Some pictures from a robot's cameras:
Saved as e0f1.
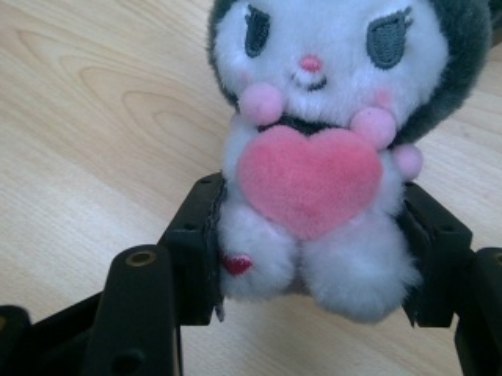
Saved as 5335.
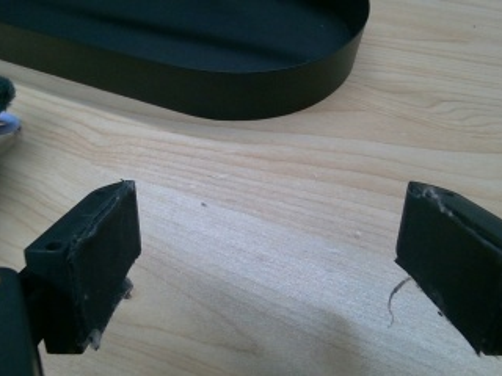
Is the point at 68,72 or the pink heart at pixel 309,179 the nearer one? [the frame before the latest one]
the pink heart at pixel 309,179
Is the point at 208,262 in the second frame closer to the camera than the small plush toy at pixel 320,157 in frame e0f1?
nope
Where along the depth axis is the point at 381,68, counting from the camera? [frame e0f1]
7.4 cm
